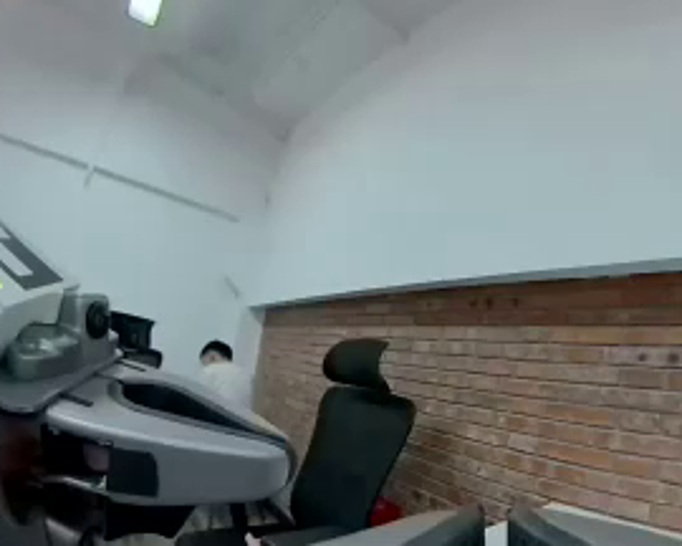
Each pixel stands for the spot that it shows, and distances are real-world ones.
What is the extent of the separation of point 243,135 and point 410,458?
3.405 metres

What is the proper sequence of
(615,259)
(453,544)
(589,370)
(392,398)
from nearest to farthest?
(453,544) < (615,259) < (589,370) < (392,398)

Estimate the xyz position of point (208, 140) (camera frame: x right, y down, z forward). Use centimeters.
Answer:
(-126.3, -121.0, 365.0)

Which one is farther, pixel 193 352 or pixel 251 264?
pixel 251 264

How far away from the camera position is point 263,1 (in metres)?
2.529

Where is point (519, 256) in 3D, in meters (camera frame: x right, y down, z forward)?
(0.553, -0.062, 1.111)

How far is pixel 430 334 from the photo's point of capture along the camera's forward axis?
5.183 ft

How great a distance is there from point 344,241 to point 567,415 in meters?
1.547

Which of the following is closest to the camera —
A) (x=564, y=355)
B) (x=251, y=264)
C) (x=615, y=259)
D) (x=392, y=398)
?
(x=615, y=259)

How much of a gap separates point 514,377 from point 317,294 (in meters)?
1.398

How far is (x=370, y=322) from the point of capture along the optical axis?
2.015m

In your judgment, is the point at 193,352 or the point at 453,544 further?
the point at 193,352

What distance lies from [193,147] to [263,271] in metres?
1.322

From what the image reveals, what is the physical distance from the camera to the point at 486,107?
4.868ft

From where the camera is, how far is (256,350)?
3477mm

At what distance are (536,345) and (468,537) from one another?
3.936ft

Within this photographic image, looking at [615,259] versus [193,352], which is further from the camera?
[193,352]

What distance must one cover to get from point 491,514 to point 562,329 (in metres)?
0.687

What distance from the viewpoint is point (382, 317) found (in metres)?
1.929

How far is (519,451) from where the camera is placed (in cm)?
104.1

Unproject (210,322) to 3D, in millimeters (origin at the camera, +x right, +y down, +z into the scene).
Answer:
(-1126, 403, 3406)

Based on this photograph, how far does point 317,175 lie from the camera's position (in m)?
2.954

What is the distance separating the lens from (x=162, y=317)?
322.5cm
